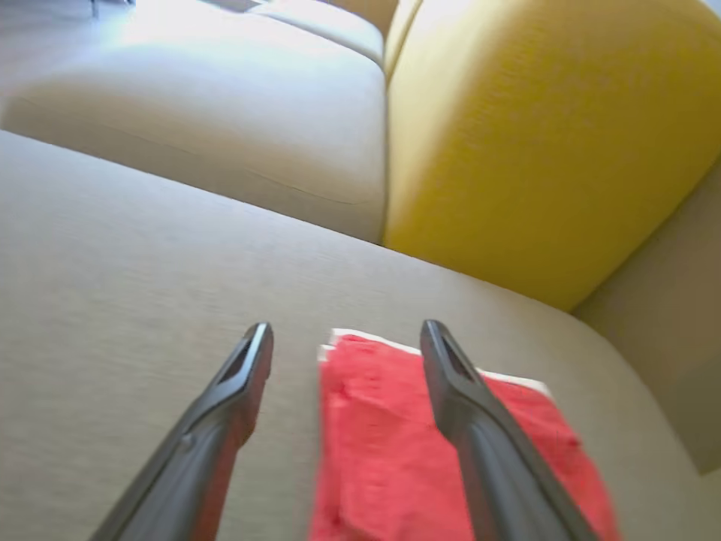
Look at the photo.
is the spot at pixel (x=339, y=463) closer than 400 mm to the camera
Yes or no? Yes.
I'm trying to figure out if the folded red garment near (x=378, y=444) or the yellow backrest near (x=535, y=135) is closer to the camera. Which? The folded red garment is nearer the lens.
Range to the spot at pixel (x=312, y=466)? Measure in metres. The depth is 0.194 m.
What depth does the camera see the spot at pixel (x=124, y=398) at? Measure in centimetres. Close to 19.0 cm.
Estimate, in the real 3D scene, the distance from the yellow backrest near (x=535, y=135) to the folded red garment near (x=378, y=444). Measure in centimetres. They're about 41.3 cm apart.
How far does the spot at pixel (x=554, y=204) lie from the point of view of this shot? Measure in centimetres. 48.8 cm.
